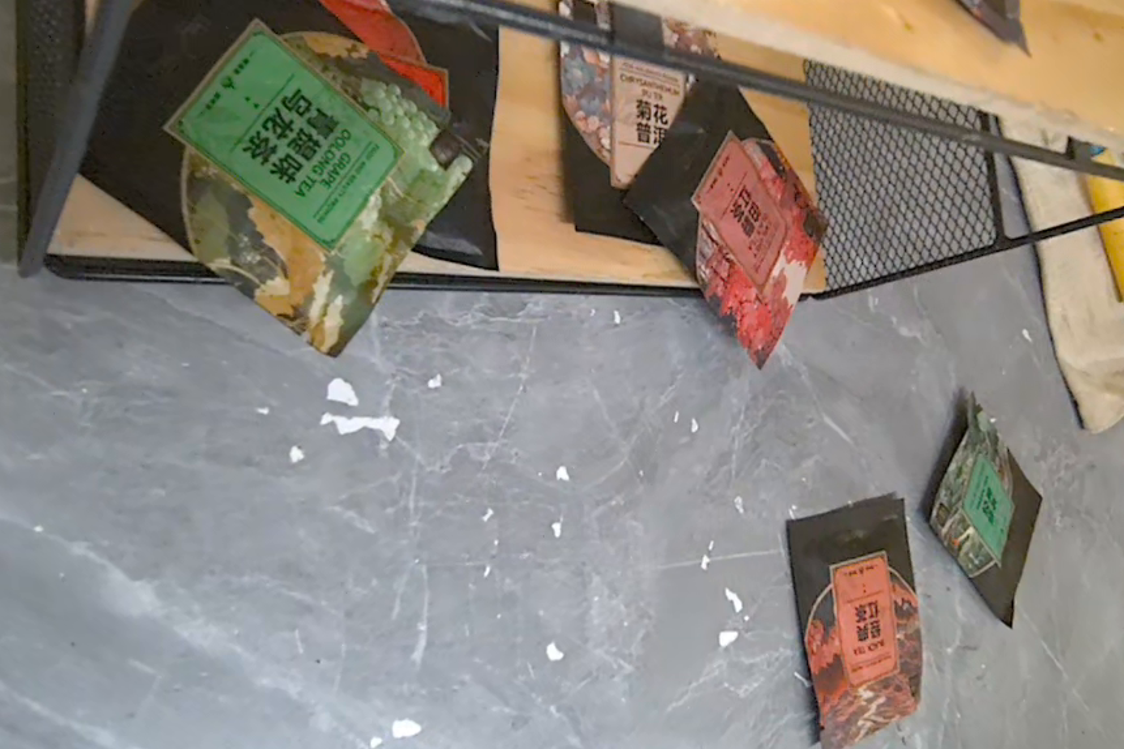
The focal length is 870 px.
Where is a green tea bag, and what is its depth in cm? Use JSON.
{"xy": [317, 179], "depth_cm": 23.6}
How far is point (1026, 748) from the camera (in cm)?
46.1
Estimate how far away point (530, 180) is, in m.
0.29
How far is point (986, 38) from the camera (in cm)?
18.3
